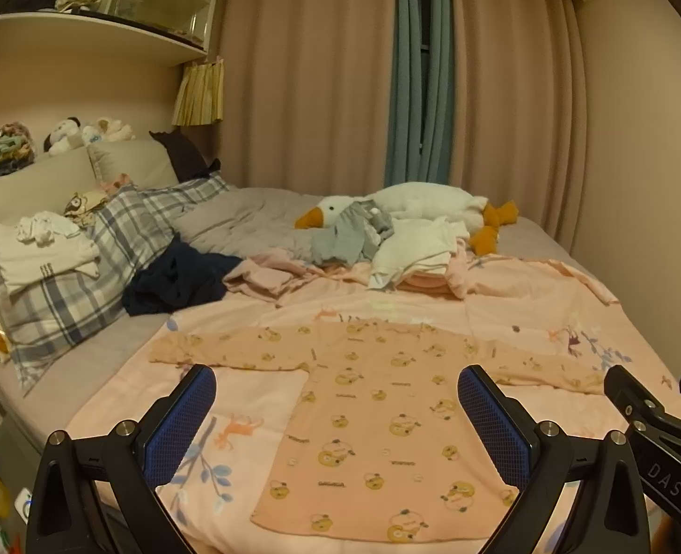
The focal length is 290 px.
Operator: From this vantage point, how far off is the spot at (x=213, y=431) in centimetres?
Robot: 36.0 cm.
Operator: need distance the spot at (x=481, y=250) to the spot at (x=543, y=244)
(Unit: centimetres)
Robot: 47.4 cm.
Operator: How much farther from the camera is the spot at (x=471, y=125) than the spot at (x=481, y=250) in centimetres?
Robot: 37.0 cm.
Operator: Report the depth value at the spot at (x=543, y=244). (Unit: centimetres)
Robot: 110.5 cm.
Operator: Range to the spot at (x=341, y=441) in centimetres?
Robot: 36.8 cm.
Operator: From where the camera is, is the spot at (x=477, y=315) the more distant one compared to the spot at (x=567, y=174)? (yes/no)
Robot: No.
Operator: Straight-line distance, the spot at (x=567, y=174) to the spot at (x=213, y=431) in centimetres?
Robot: 204.6 cm.
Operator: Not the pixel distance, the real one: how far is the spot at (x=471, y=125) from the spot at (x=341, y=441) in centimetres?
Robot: 159.9 cm.
